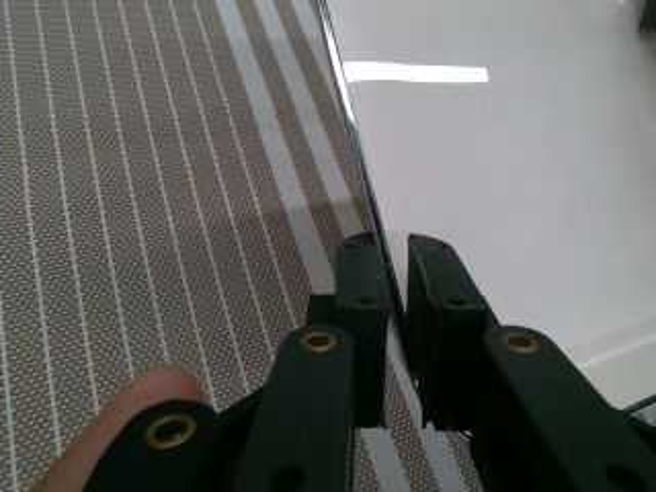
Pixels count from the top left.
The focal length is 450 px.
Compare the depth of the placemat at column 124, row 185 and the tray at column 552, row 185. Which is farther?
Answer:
the placemat
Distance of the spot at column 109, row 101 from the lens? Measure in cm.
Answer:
21.4 cm
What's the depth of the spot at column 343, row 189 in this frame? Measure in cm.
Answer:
22.1 cm
